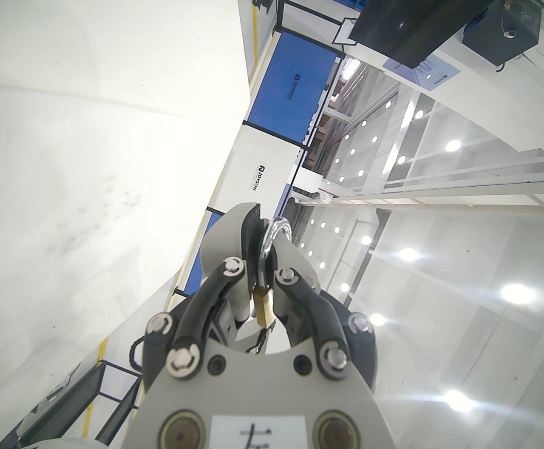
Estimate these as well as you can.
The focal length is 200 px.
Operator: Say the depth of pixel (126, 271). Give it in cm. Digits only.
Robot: 31.9
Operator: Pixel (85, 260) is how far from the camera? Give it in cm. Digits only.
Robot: 21.3
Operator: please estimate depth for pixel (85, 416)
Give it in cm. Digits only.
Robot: 194.4
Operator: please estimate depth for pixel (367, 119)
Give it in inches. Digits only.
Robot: 285.2
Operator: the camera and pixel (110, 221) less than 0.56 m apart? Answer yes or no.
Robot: Yes
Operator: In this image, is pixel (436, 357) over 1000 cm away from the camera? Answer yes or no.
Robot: No
